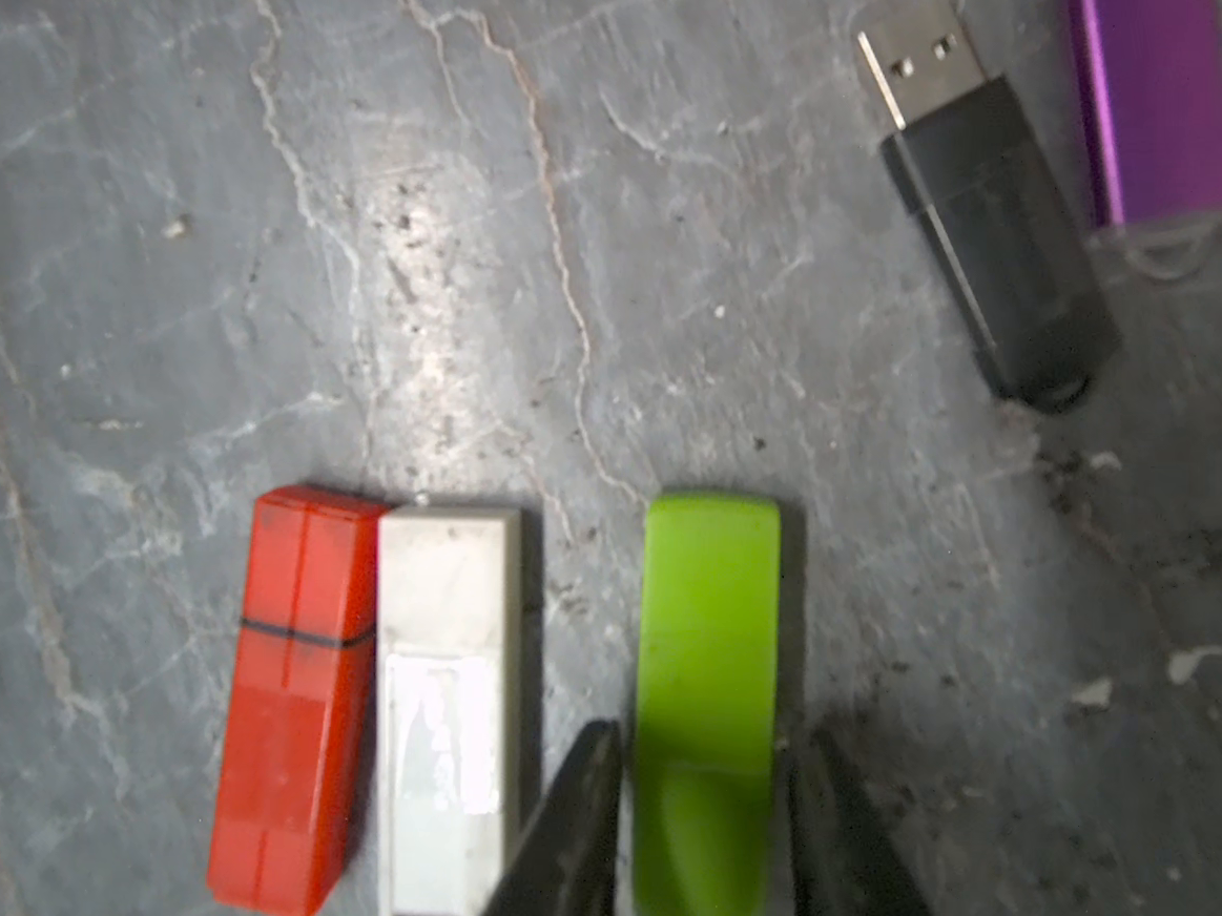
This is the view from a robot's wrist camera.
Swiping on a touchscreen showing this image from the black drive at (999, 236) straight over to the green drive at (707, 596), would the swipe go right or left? left
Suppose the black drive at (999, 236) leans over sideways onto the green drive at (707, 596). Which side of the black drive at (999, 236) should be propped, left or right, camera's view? left
